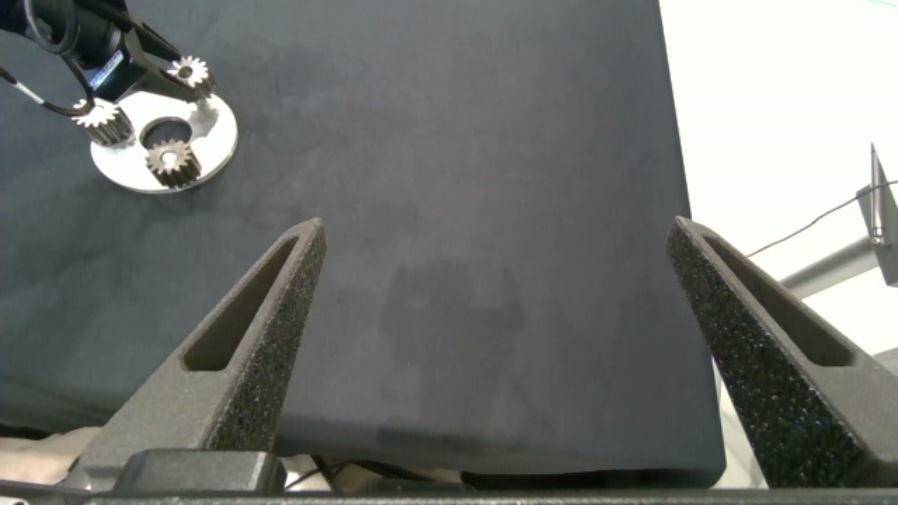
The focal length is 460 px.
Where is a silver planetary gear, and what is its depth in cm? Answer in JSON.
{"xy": [104, 124], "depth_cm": 42.7}
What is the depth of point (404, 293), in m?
0.435
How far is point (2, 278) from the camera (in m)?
0.396
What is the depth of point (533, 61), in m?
0.593
